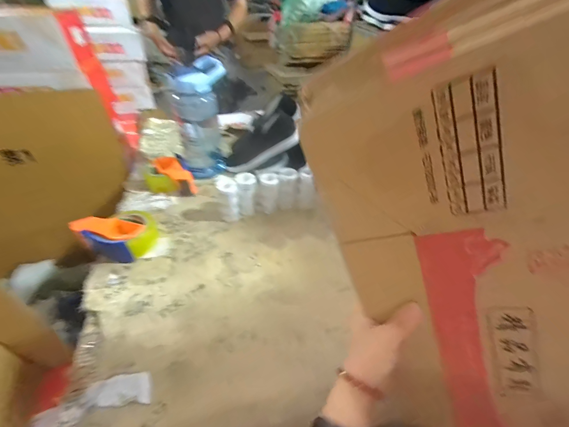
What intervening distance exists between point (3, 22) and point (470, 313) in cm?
96.3

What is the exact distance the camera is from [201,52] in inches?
58.01

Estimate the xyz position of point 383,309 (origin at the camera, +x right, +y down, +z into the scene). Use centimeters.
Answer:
(10.2, 9.9, 27.5)

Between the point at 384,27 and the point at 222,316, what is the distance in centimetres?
118.0

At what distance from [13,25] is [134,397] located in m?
0.77

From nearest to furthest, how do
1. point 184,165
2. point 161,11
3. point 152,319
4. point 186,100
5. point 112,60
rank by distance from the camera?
point 152,319 < point 186,100 < point 184,165 < point 112,60 < point 161,11

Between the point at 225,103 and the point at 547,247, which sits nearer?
the point at 547,247

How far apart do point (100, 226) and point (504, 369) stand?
26.84 inches

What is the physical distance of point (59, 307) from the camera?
2.561 feet

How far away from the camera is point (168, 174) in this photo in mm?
702

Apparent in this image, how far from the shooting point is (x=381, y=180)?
0.21 meters

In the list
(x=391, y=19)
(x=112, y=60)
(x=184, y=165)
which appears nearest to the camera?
(x=184, y=165)

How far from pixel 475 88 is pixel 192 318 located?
48.6cm

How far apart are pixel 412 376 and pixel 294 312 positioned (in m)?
0.22

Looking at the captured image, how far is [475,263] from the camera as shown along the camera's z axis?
0.22 metres

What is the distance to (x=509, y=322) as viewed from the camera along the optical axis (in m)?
0.24

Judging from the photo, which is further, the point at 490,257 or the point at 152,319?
the point at 152,319

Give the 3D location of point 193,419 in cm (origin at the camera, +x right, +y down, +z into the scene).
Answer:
(-13.2, 29.7, 38.2)

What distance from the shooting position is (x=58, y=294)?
80.0cm

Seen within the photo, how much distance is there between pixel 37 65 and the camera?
0.62m

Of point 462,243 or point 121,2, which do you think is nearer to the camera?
point 462,243

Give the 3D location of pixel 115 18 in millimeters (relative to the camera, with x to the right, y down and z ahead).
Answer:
(-846, -977, 1332)

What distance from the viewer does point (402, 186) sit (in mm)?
208
